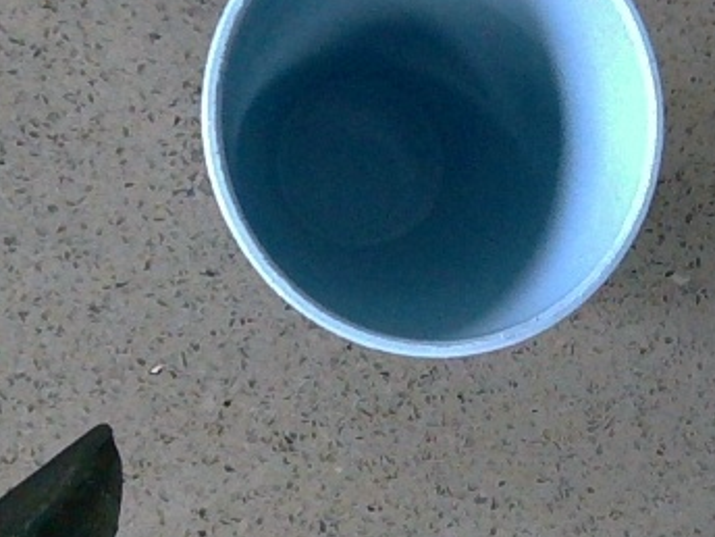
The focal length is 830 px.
Forward gap along the tool axis between gripper tips and the blue cup?
The blue cup: 16 cm.
